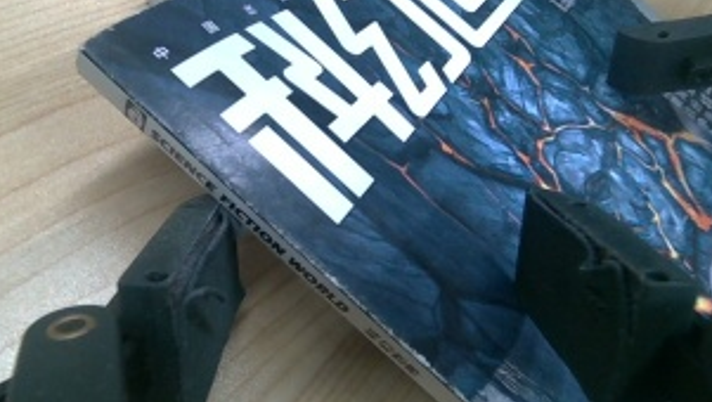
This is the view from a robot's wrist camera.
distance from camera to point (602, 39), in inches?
Maybe 7.2 in.
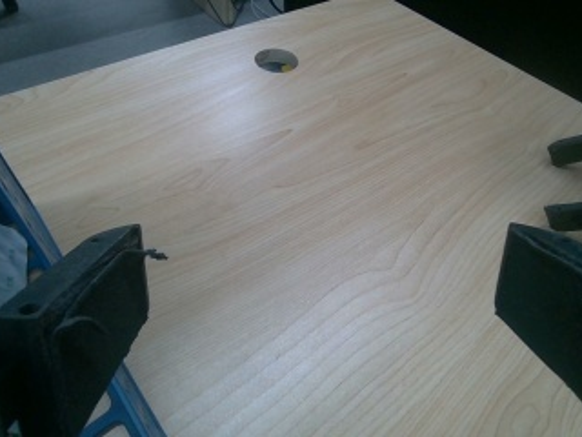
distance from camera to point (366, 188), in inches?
Maybe 13.3 in.
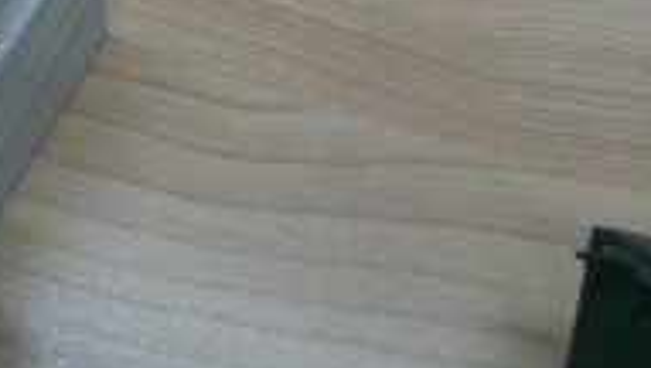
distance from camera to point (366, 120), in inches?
Maybe 4.9 in.
